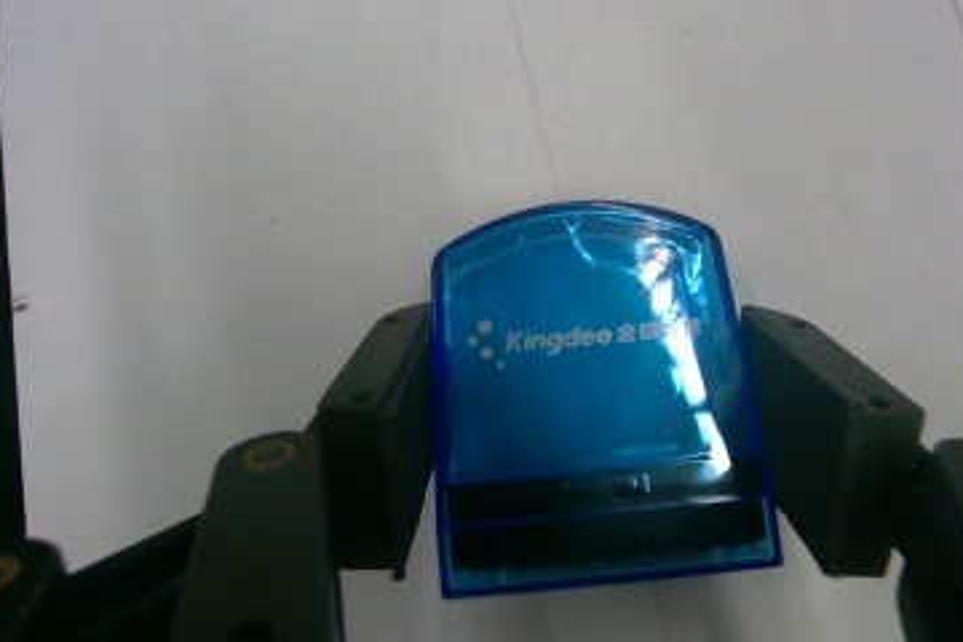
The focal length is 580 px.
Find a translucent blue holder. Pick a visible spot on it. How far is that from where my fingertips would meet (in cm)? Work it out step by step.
Where the fingertips would meet: pixel (582, 354), depth ~ 11.2 cm
Translucent blue holder: pixel (603, 469), depth ~ 7.7 cm
Forward = object depth - fingertip depth = 7.7 - 11.2 = -3.5 cm
Right of the fingertips ~ 0.0 cm
Down from the fingertips ~ 1.3 cm
Total distance = sqrt(forward**2 + right**2 + down**2) = sqrt((-3.5)**2 + 0.0**2 + 1.3**2) = 3.7 cm
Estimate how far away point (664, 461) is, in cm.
7.7
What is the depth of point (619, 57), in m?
0.12
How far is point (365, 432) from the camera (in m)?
0.07
